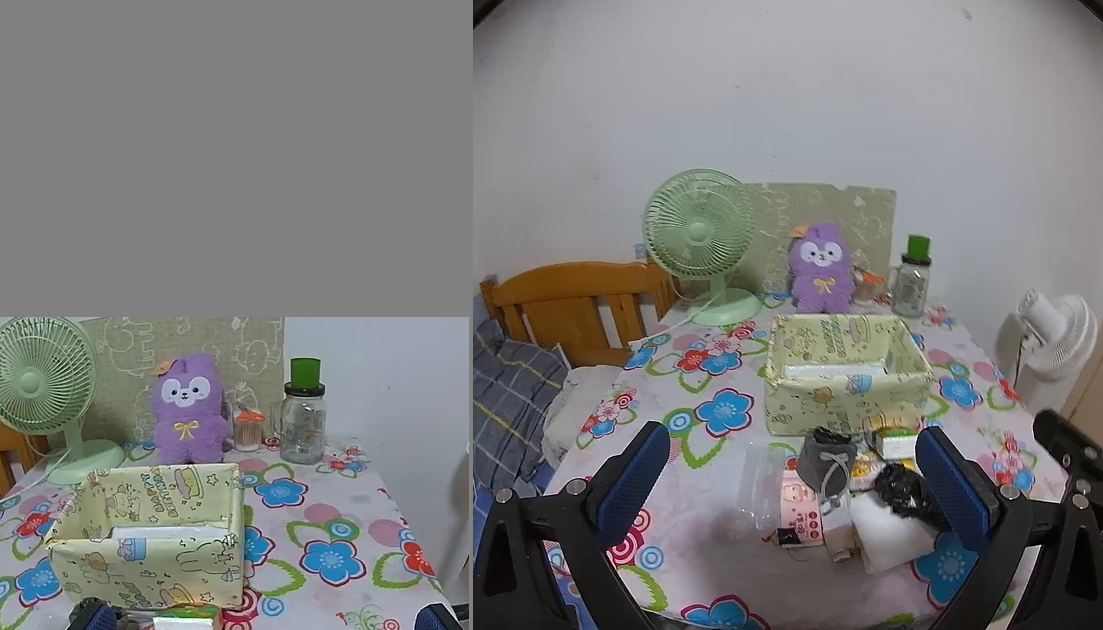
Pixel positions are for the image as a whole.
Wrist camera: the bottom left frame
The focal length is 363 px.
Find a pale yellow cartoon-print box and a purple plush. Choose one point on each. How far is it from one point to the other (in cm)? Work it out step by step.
Pale yellow cartoon-print box: pixel (151, 566), depth: about 32.8 cm
Purple plush: pixel (188, 409), depth: about 62.6 cm
Offset in the image plane: about 22.9 cm
Depth offset = 62.6 - 32.8 = 29.8 cm
Total distance = sqrt(offset in the image plane^2 + depth offset^2) = sqrt(22.9^2 + 29.8^2) = 37.6 cm
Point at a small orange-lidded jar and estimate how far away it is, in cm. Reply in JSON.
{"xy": [248, 429], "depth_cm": 68.6}
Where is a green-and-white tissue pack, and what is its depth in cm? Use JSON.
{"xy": [188, 627], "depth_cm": 29.0}
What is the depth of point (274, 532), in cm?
48.7
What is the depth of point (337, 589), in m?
0.397
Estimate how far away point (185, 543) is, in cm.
31.8
